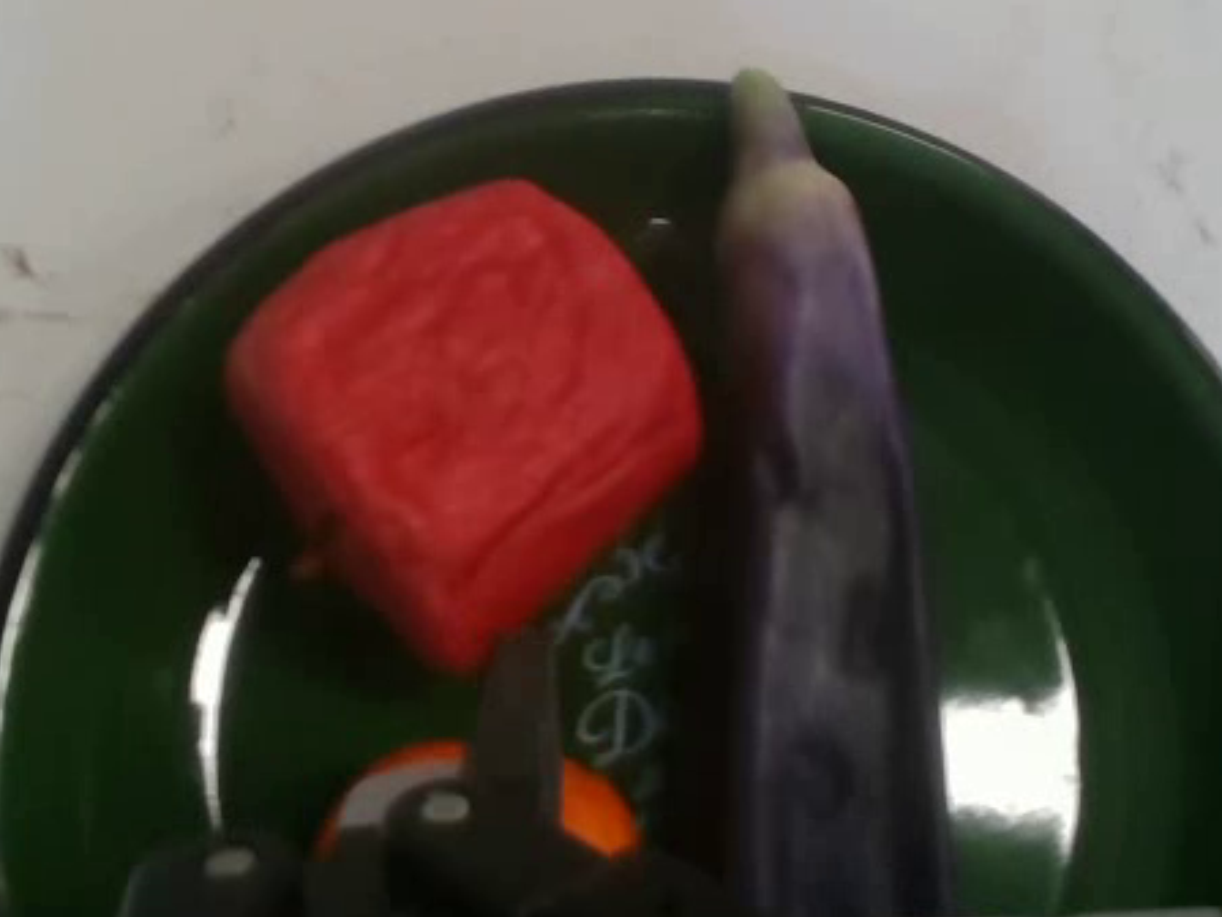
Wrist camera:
Q1. Tell me how wide the red block at (465, 402) is. Measure in inches.
A1. 2.5

Q2. I want to know how far the eggplant at (836, 716) is from the camera. Measure in inches.
A2. 10.2

